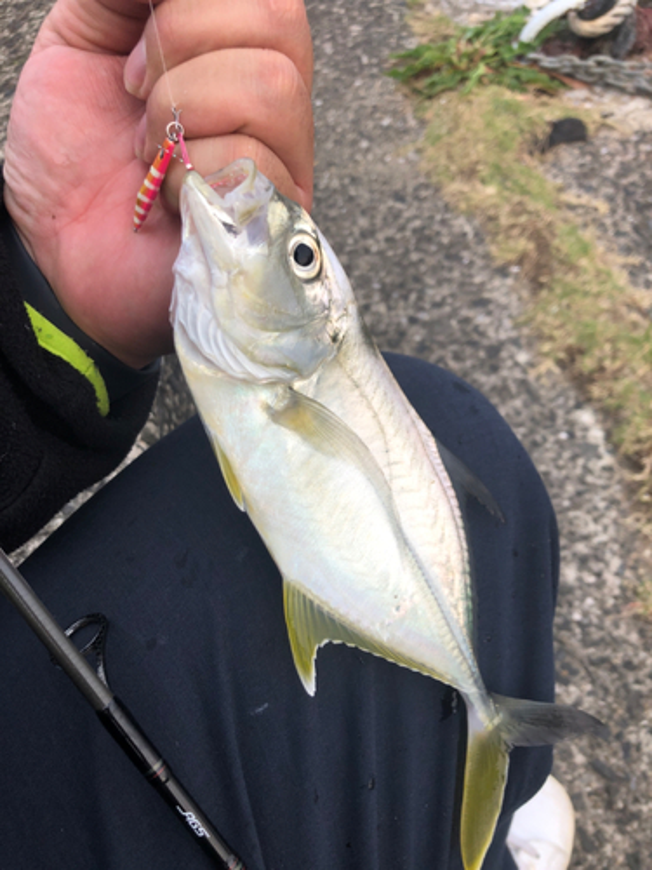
> Depth comparison between the spot at 59,258 and the red and white lure at 160,169: which is farther?
spot at 59,258
> Find out if the spot at 221,89 is farther than 10cm from the camera
Yes.
> closer one? the spot at 270,481 / the spot at 53,432
spot at 270,481
> How far would I have to move to get from the red and white lure at 160,169 to the spot at 53,432 in a straight line, in cm?
9.2
> If you measured straight from the spot at 221,89 to the spot at 270,481 with a ruler, what would you get, in cm?
10.3
